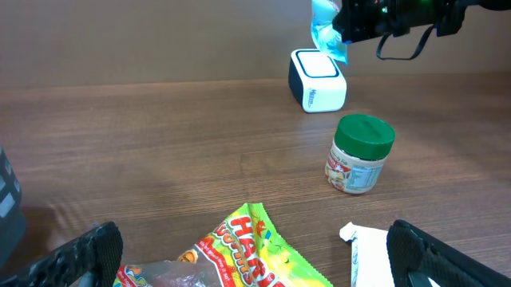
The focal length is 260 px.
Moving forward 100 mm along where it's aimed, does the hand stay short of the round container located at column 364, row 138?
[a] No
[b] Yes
b
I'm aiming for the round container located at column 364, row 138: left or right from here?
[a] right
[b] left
a
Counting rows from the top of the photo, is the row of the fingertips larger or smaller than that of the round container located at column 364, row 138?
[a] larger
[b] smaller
a
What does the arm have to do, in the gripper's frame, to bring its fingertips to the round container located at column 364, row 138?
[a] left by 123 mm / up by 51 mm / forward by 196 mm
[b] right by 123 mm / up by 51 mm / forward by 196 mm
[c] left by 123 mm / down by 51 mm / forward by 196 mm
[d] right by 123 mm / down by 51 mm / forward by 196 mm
d
